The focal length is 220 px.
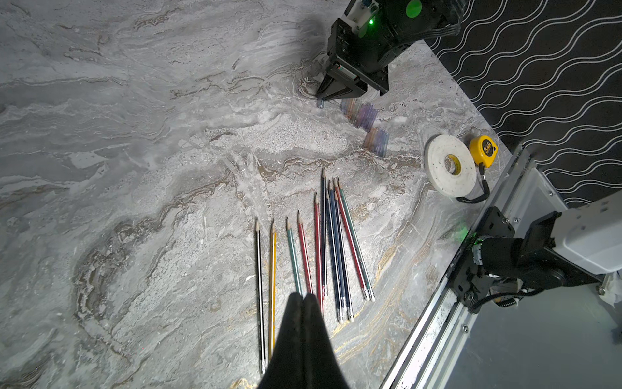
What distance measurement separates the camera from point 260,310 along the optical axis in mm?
293

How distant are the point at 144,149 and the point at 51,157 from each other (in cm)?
9.6

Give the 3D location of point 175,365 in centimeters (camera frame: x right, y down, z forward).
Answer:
(-15.9, 18.7, 26.0)

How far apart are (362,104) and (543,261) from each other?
35.4cm

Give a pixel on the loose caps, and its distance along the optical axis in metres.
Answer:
[365,117], 0.407 metres

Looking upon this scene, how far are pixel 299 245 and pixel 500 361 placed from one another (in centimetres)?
41.1

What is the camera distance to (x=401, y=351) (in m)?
0.353

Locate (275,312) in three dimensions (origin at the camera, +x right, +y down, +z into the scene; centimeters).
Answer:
(-4.8, 14.9, 30.4)

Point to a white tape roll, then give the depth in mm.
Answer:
(438, 175), 432 mm

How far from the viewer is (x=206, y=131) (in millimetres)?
313

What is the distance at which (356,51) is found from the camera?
0.302m

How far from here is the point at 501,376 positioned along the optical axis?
0.400m

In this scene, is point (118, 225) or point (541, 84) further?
point (541, 84)

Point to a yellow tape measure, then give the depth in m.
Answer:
(482,149), 0.458 m

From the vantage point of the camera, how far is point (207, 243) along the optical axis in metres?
0.290

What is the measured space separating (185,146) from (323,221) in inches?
8.88

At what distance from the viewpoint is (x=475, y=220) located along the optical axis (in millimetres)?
452

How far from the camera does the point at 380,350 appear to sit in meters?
0.343

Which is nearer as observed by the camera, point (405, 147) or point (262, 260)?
point (262, 260)

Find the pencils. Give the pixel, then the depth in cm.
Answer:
(317, 252), 33.5 cm
